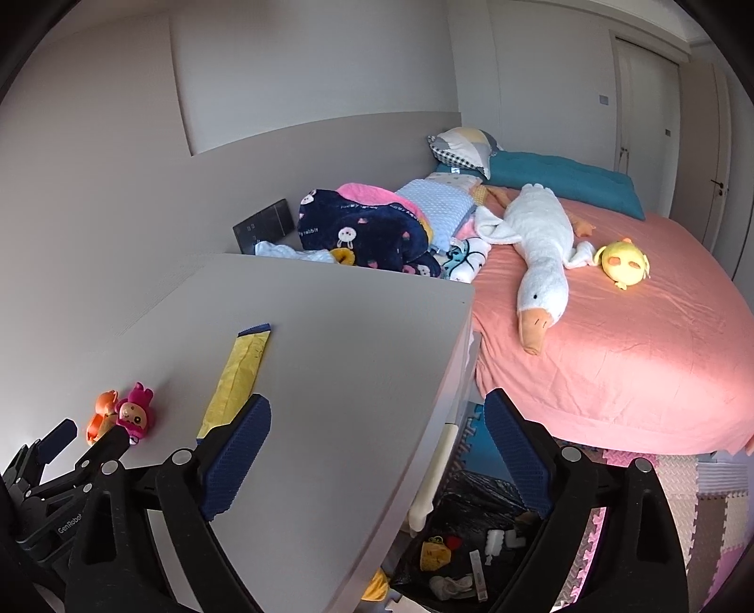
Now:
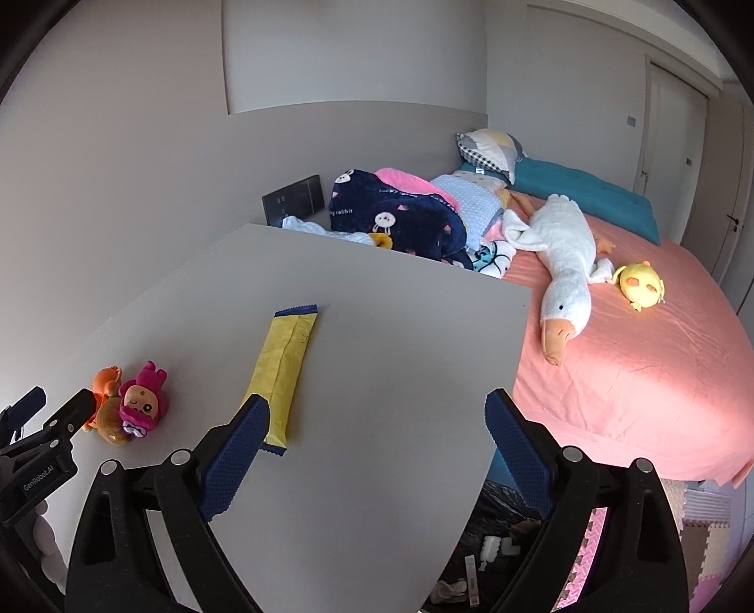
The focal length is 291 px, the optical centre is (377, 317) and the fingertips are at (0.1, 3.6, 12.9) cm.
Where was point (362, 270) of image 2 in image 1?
[313, 287]
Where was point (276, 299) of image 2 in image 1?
[241, 320]
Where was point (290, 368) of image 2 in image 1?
[244, 380]
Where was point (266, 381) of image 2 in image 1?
[224, 391]
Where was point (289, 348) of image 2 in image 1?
[244, 362]
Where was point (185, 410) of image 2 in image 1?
[168, 421]
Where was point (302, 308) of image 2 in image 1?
[258, 327]
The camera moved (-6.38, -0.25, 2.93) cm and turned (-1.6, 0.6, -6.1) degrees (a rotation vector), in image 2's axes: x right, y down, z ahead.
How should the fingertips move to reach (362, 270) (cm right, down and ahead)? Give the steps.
Match in image 1: (313, 287)
Lens distortion: small
Corrected for the turn = (313, 287) rotated by (1.6, -0.6, 6.1) degrees = (314, 272)
Parallax in x = 314 − 362 = -48 px
Pixels from centre = 314 − 377 = -63 px
Depth = (focal length × move right − pixels from centre × move ahead) / parallax = (291 × (-6.38) − (-63) × 2.93) / (-48) = (-1856.58 − (-184.59)) / (-48) = -1671.99 / (-48) = 34.8 cm
Right of the camera = (x − centre x) × depth / focal length = (362 − 377) × 34.8 / 291 = -1.8 cm
Down from the camera = (y − centre y) × depth / focal length = (270 − 317) × 34.8 / 291 = -5.6 cm
From the fingertips = (right, down, depth) − fingertips = (-1.8, -5.6, 34.8) − (0.1, 3.6, 12.9) = (-1.9, -9.2, 21.9) cm
Between the fingers? no
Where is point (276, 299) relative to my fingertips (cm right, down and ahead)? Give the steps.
Match in image 1: (241, 320)
Lens distortion: too large to triangulate
Depth by eye ≈ 30.7 cm
Right of the camera ≈ -11.1 cm
Down from the camera ≈ -2.0 cm
From the fingertips = (right, down, depth) − fingertips = (-11.1, -2.0, 30.7) − (0.1, 3.6, 12.9) = (-11.2, -5.6, 17.8) cm
Between the fingers? no
